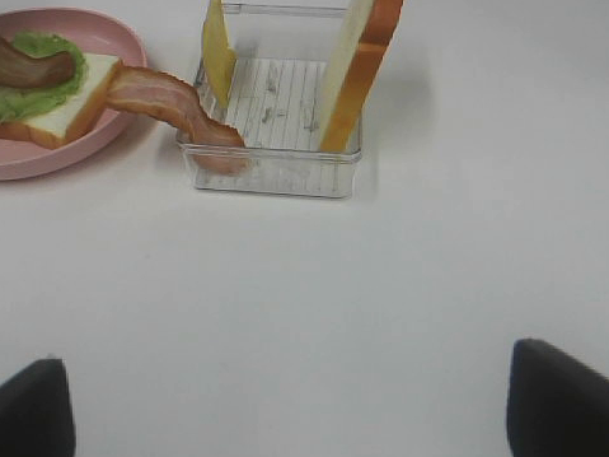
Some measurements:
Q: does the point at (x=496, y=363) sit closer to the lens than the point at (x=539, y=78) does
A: yes
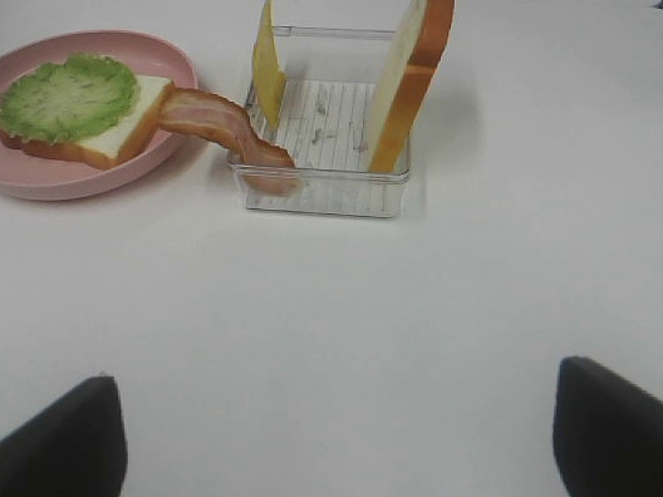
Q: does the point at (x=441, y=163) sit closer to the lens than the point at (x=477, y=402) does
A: no
